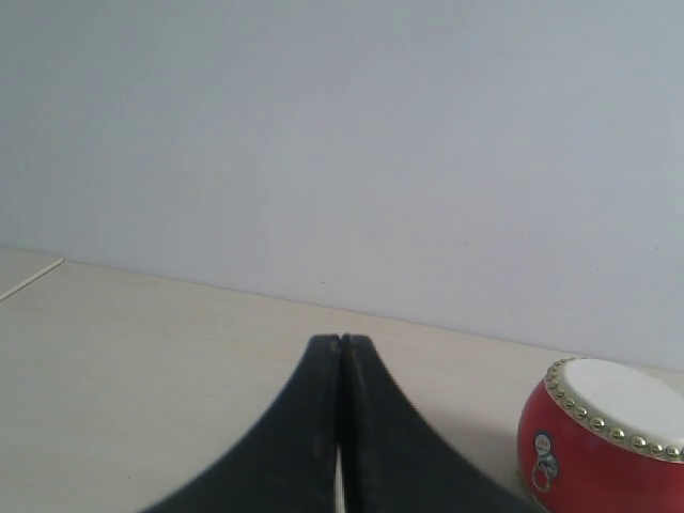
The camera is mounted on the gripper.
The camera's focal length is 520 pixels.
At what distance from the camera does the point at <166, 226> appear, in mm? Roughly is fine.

About 630 millimetres.

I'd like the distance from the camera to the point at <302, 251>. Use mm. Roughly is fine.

Its depth is about 628 millimetres.

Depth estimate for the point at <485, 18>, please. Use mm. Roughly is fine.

About 506 millimetres from the camera.

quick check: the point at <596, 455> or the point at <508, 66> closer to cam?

Looks like the point at <596, 455>.

